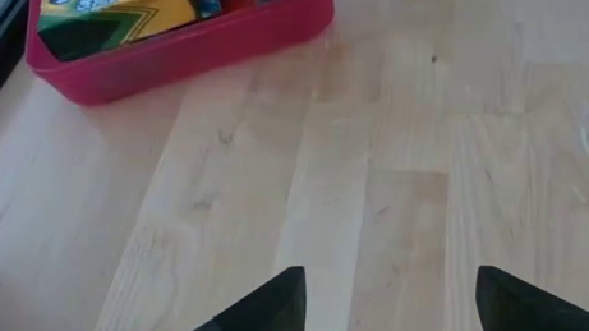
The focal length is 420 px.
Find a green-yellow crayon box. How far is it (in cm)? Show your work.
Position in the image: (101, 14)
Edge pixels: (38, 21), (192, 21)
Span in pixels = 192 − 38 = 154 px
True span ≈ 10.2 cm
Distance = focal length × true span / span in pixels = 420 × 10.2 / 154 = 27.8 cm
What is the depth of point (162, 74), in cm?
29.7
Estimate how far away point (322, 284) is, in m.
0.22
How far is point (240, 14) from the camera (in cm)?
28.2
